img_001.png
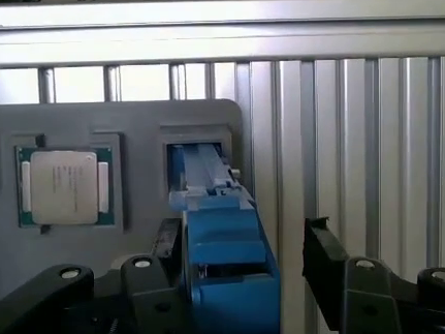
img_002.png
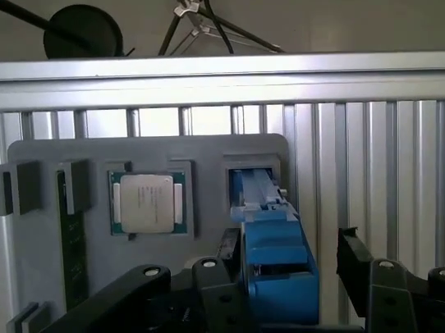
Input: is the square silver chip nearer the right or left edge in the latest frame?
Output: left
